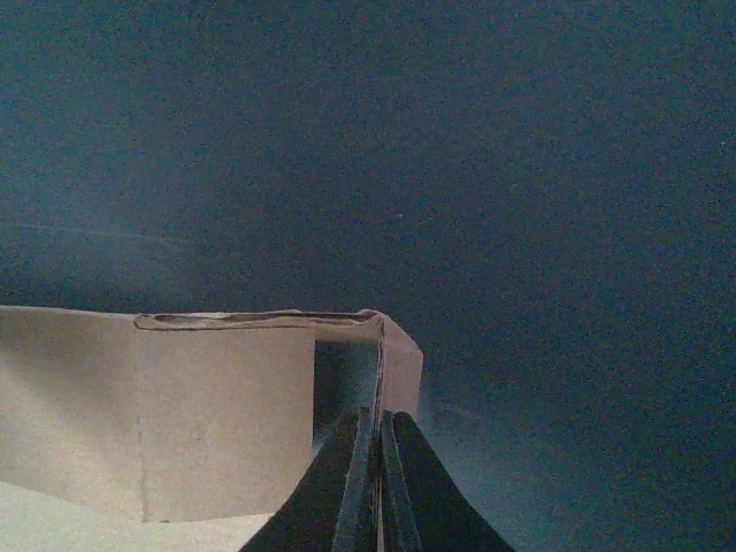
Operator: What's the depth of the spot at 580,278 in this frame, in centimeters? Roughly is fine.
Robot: 18 cm
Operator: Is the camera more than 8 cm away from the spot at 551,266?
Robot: yes
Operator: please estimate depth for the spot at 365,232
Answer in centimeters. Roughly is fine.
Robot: 19 cm
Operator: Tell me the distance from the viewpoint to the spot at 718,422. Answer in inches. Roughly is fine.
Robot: 6 in
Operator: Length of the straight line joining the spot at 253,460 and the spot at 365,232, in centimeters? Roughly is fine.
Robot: 10 cm
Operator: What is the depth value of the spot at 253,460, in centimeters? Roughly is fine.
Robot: 16 cm
